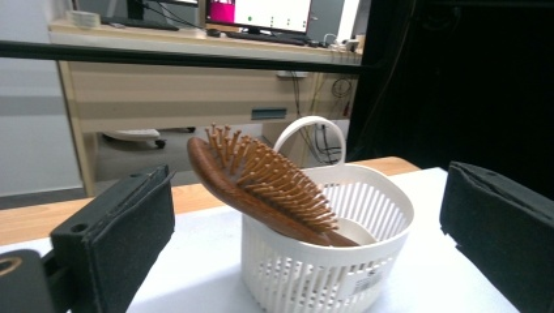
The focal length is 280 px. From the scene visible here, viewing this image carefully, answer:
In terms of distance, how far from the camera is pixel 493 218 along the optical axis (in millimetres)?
74

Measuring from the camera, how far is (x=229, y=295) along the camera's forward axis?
0.860ft

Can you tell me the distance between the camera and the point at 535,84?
3.448 feet

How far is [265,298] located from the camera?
242mm

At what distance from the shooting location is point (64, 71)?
1055 mm

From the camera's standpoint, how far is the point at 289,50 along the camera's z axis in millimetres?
1387

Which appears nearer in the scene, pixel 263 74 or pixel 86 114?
pixel 86 114

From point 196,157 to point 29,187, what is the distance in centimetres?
140.4

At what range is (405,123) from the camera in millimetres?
1478

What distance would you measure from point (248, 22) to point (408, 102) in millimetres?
967

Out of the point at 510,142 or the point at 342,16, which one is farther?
the point at 342,16

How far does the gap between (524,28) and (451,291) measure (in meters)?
1.213

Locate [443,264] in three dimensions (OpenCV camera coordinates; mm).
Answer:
(201, 130, 337)

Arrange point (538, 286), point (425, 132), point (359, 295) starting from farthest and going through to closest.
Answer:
point (425, 132), point (359, 295), point (538, 286)

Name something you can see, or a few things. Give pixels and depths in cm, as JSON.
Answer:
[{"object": "brush", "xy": [261, 181], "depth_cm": 17.4}, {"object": "basket", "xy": [327, 268], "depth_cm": 20.2}]

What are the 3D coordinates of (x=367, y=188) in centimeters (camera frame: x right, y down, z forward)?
(10.2, 3.6, 31.6)

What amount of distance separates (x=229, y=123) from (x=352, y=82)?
2.526 feet

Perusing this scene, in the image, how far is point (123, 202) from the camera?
67mm
